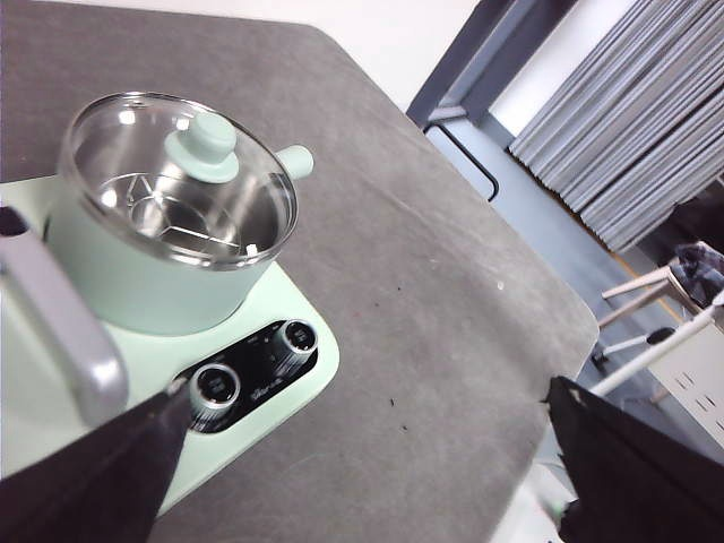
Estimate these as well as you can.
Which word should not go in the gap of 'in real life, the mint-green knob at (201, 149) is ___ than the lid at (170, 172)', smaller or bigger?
bigger

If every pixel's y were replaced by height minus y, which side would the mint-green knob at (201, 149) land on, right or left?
left

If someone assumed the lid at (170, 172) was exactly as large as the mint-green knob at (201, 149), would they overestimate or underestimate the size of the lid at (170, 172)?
underestimate

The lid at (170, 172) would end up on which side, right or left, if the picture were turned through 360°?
left

